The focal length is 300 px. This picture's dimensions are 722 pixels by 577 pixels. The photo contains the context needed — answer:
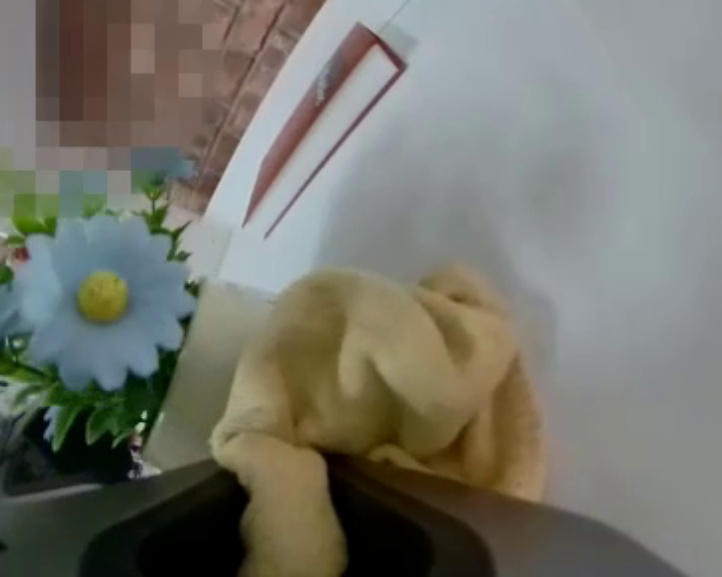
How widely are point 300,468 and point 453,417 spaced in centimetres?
5.2

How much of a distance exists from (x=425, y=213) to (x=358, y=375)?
0.093 meters

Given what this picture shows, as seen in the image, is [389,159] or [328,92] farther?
[328,92]

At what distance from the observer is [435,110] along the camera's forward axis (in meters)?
0.181

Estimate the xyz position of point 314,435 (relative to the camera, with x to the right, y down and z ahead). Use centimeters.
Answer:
(-1.4, 5.0, 9.4)

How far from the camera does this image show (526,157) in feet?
0.383

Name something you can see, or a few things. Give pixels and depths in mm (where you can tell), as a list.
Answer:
- blue daisy [98,298]
- yellow cloth [395,367]: 97 mm

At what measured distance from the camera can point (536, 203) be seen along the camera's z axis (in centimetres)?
10.7

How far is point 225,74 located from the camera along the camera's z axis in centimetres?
44.8

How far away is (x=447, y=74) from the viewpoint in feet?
0.604

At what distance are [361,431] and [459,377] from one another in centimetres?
3.7

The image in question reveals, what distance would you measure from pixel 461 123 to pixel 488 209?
6.5 centimetres

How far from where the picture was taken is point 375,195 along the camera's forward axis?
198 millimetres

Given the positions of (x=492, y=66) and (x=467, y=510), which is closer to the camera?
(x=467, y=510)

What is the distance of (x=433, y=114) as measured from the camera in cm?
18.1

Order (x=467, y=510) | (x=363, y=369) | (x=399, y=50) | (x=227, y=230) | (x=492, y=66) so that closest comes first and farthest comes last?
1. (x=467, y=510)
2. (x=363, y=369)
3. (x=492, y=66)
4. (x=399, y=50)
5. (x=227, y=230)

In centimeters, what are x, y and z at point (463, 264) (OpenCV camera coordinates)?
(4.1, -1.0, 12.3)

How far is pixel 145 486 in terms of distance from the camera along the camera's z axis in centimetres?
5.4
